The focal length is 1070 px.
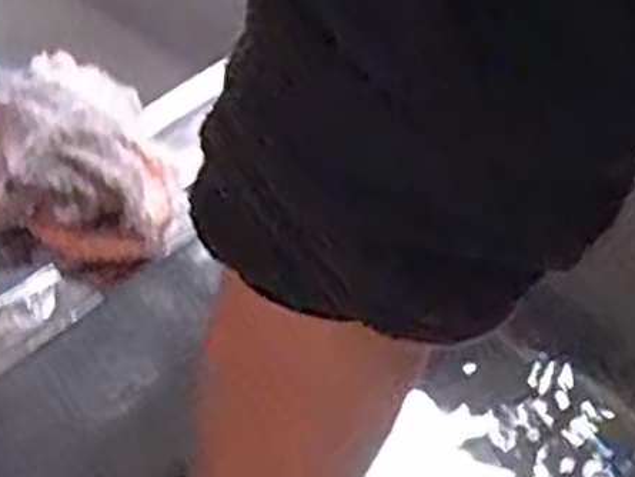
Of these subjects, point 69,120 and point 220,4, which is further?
point 220,4

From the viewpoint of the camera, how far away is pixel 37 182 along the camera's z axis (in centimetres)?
41.8

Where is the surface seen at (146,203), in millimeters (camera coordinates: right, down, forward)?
(-68, -14, 424)

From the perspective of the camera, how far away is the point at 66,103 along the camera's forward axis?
0.438 m

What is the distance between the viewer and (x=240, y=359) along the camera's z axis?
0.398 metres

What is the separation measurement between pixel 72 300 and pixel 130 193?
0.163ft

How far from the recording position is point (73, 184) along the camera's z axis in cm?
42.4

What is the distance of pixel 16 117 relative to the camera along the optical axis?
0.431 meters

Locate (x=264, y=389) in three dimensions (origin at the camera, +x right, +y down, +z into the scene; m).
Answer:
(-0.020, 0.056, 0.398)

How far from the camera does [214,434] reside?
0.402 metres

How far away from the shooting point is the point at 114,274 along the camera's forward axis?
1.443 feet

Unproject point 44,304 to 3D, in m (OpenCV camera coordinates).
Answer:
(-0.109, 0.027, 0.429)

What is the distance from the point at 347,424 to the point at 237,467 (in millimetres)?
45

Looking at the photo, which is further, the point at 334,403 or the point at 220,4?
the point at 220,4

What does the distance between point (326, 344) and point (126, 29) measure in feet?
1.926

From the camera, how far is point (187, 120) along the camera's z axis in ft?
1.629

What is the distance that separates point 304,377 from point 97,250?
0.105 meters

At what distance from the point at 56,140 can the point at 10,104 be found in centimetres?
3.0

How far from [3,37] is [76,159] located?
49.4 centimetres

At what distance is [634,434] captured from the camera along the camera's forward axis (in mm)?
523
